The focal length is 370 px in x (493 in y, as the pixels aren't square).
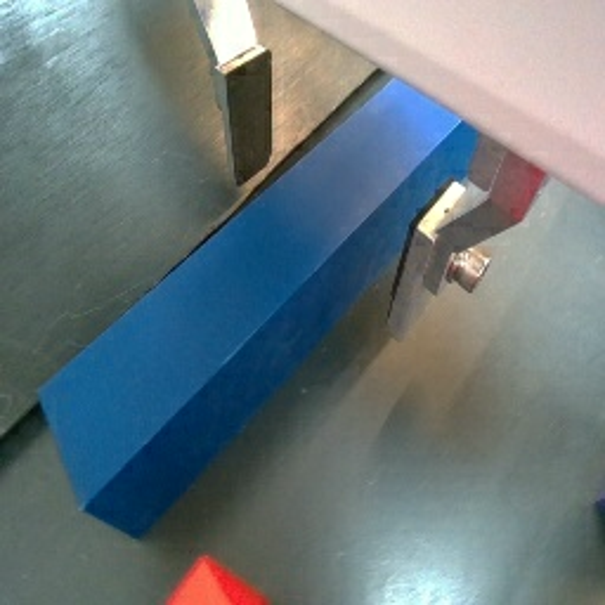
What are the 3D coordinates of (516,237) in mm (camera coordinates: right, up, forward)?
(106, 24, 176)

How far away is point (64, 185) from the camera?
6.03 inches

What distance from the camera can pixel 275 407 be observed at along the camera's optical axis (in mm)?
148

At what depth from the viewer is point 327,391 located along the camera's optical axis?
150 millimetres

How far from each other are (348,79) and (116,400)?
0.608 ft

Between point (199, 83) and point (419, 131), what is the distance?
4.13 inches

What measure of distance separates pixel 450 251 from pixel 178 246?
119 millimetres

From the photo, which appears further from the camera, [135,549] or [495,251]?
[495,251]

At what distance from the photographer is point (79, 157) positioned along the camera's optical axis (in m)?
0.156

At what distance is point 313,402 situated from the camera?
0.148 m

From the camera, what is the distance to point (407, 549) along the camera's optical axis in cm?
12.3

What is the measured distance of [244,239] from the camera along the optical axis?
0.139 m

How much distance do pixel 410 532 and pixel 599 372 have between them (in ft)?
0.299

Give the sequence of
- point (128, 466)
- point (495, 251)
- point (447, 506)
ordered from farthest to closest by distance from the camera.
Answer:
point (495, 251) > point (447, 506) > point (128, 466)

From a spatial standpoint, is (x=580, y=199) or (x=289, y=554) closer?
(x=289, y=554)

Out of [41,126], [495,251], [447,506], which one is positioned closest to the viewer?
[447,506]

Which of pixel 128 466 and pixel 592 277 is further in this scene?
pixel 592 277

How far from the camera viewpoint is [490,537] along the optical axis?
0.122 m

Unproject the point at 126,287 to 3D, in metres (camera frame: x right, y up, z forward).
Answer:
(-0.075, 0.006, 0.163)

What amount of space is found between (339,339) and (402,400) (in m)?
0.032

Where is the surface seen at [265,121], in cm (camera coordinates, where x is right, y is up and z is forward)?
(-1.3, 6.0, 16.2)

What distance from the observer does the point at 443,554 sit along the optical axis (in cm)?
12.1

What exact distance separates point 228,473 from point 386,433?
0.199 ft
